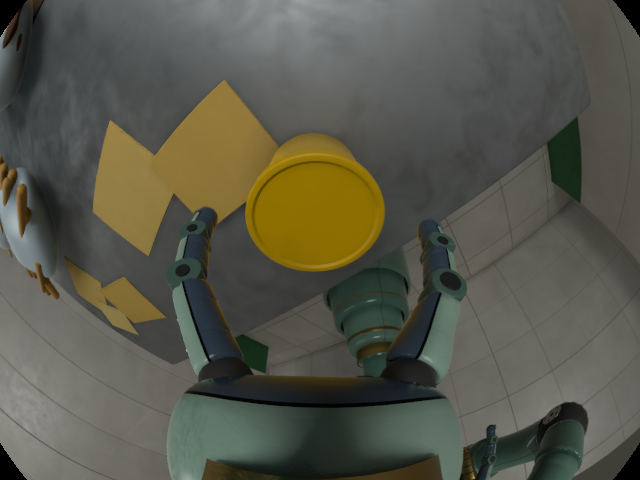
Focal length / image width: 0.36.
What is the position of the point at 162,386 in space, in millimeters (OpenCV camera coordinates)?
(-1045, 972, 1038)

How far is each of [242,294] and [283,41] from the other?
35.9cm

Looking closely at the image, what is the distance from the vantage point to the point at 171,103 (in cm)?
17.8

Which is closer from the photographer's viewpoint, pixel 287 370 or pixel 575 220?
pixel 575 220

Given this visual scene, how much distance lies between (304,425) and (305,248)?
162mm

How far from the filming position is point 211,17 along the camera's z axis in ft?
0.414

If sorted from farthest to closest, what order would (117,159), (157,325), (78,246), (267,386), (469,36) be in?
(157,325) > (78,246) > (117,159) > (469,36) > (267,386)

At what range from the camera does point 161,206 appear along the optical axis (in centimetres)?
25.3

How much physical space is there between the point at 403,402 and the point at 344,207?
0.467 ft

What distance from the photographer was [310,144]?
0.169 metres

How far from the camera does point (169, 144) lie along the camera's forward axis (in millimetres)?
202

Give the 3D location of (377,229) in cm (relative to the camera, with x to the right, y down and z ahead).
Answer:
(4.4, -0.8, 17.3)

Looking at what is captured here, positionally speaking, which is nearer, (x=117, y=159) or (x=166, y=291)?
(x=117, y=159)

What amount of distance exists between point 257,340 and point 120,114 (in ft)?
6.814

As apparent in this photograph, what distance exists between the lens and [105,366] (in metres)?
0.795

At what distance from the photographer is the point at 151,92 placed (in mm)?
165

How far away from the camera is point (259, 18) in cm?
13.4

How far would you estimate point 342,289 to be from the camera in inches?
25.59

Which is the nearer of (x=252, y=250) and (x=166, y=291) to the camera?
(x=252, y=250)

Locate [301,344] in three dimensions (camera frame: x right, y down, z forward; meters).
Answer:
(-0.170, 0.958, 1.941)

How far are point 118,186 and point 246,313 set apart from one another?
0.310 m

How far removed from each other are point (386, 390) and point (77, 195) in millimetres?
488

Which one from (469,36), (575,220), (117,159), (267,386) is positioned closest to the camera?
(267,386)
